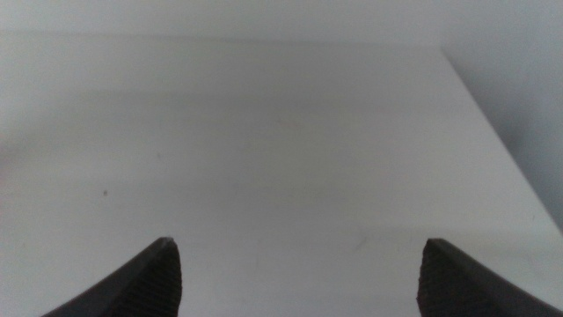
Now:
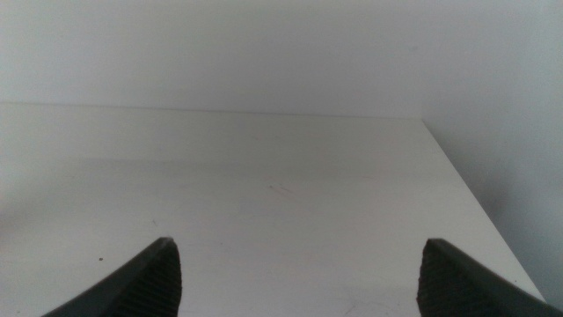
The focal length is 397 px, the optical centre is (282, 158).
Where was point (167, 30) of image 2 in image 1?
out of view
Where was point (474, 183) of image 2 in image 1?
[493, 116]
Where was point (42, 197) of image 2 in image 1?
[42, 133]
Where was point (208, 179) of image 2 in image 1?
[214, 112]
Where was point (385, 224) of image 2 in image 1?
[401, 156]
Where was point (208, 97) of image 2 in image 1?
[210, 27]
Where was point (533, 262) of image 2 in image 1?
[551, 196]
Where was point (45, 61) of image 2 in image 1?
out of view
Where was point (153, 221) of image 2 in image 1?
[157, 156]
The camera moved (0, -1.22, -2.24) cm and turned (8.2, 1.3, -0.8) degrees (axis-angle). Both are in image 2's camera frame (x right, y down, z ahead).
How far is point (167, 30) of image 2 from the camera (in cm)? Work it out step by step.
In image 1: out of view, so can't triangulate
Depth by eye ≈ 58.0 cm
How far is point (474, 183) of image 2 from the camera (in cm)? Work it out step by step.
In image 1: (493, 116)
Lens distortion: small
Corrected for the turn = (493, 116) rotated by (-8.2, -1.3, 0.8) degrees = (481, 176)
Disparity in x = 481 - 474 = 7 px, too small to triangulate
Depth by eye ≈ 71.8 cm
